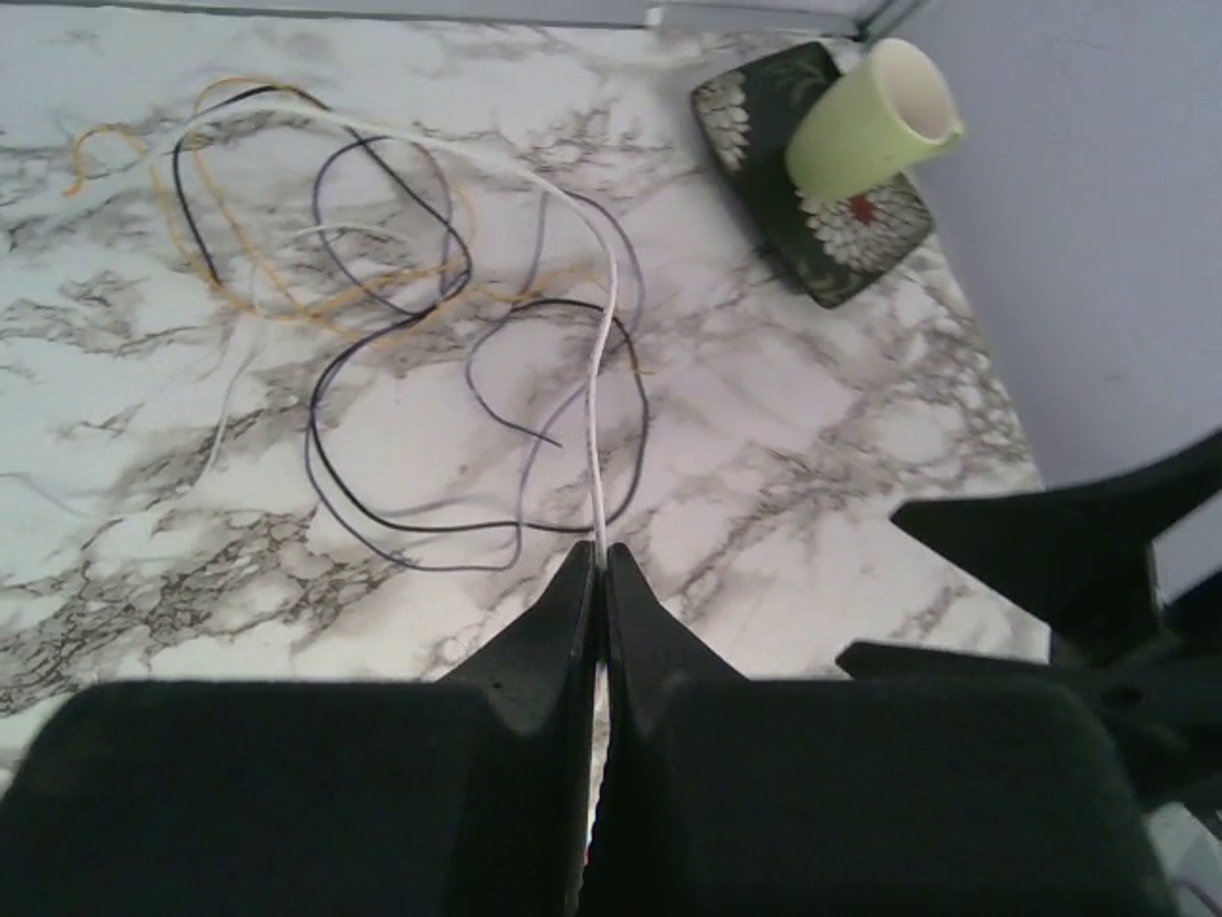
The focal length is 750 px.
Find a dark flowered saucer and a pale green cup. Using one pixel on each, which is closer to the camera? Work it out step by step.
Dark flowered saucer: at (837, 247), depth ≈ 60.0 cm
Pale green cup: at (884, 119), depth ≈ 50.4 cm
Comparison: 50.4 < 60.0
Closer to the camera: pale green cup
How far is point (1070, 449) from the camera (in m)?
0.727
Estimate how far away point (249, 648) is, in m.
0.340
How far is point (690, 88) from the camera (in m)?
0.575
